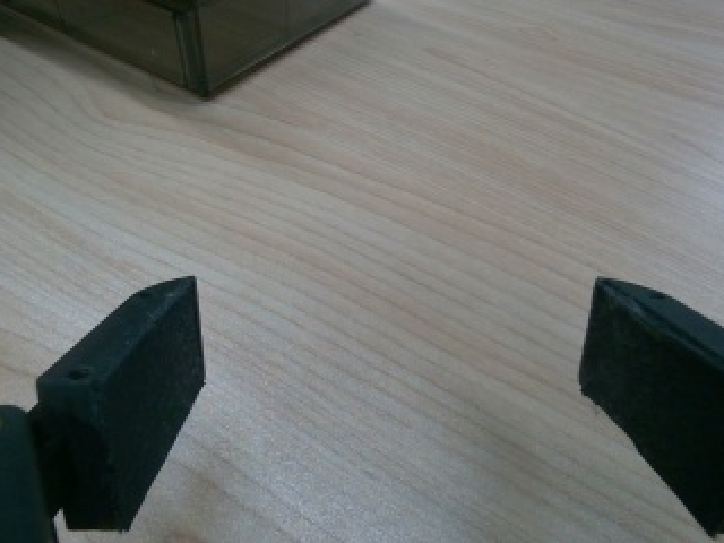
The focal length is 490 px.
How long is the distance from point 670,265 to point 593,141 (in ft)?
0.219

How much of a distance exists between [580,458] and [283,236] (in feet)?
0.331

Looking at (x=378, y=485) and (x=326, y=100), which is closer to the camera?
(x=378, y=485)

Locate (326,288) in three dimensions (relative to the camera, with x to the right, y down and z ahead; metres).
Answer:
(-0.010, 0.005, 0.142)

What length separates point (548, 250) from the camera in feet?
0.528

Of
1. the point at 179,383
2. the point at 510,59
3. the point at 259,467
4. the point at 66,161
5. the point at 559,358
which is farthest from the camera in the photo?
the point at 510,59

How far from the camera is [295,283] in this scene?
0.142 metres

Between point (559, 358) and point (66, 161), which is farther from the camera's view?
point (66, 161)

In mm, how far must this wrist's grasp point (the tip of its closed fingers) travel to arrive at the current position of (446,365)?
30

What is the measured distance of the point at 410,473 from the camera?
0.365 feet

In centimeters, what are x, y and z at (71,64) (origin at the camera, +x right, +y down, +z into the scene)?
(-12.4, -8.8, 20.4)

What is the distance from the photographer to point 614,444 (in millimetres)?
120

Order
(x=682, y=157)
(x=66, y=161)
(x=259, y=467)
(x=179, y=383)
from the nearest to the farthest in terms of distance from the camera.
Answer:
1. (x=179, y=383)
2. (x=259, y=467)
3. (x=66, y=161)
4. (x=682, y=157)

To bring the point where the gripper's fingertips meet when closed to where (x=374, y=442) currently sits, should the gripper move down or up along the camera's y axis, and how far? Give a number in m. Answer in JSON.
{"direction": "down", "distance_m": 0.034}

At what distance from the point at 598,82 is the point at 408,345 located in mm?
181

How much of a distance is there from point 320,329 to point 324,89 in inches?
4.75

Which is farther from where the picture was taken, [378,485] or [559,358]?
[559,358]

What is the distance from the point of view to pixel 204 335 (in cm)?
12.9

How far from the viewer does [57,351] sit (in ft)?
0.398

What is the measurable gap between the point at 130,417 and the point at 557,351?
0.110m

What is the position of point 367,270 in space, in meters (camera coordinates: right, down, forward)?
(0.002, 0.000, 0.148)

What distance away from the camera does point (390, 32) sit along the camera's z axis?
24.8 cm

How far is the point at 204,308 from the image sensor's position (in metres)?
0.134

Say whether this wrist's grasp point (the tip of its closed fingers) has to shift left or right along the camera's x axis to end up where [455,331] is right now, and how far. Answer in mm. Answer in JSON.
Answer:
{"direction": "right", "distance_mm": 20}

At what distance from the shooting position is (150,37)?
0.187 m

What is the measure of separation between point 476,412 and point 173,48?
16.8cm

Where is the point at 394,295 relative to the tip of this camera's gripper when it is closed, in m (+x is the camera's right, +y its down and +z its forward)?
(0.003, 0.000, 0.030)
